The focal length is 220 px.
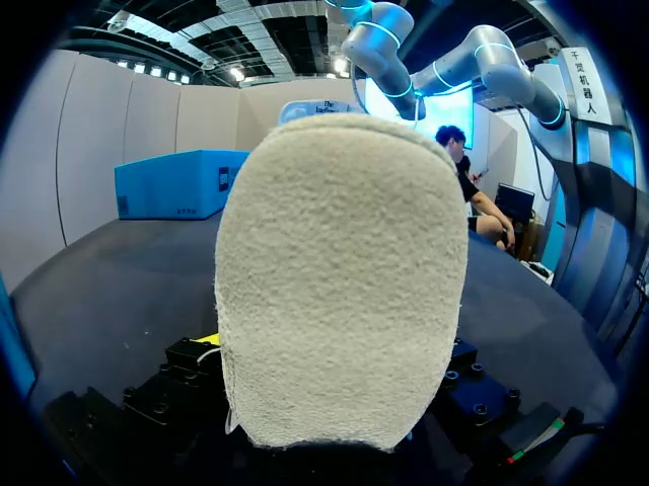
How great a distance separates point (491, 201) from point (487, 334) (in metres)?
1.154

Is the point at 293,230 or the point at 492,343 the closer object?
the point at 293,230

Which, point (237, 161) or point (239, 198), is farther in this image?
point (237, 161)

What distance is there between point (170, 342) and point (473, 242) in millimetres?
512

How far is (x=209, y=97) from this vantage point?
1.847 metres

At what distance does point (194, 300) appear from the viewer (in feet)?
0.542

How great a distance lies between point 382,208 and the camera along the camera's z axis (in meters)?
0.043

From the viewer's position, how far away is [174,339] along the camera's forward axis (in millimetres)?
120

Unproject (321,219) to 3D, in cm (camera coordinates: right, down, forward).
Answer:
(0.0, -0.6, 4.4)

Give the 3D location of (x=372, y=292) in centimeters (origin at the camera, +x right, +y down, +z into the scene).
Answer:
(1.1, 0.9, 4.4)

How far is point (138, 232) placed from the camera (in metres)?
0.301

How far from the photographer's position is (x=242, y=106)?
7.096ft

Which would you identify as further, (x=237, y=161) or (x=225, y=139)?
(x=225, y=139)

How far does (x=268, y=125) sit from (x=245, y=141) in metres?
0.357

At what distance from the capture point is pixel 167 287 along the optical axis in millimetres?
175

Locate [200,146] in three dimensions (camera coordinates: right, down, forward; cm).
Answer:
(-144.7, -120.7, 203.6)

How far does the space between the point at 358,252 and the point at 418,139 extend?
0.032m

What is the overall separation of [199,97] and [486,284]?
114.77 inches

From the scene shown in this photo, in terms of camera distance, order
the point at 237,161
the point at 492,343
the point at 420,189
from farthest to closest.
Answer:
the point at 237,161 → the point at 492,343 → the point at 420,189

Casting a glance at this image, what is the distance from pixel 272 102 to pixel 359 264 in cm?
272.9

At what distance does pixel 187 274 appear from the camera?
7.92 inches

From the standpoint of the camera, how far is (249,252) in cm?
4.8

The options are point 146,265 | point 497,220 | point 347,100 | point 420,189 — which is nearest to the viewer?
point 420,189
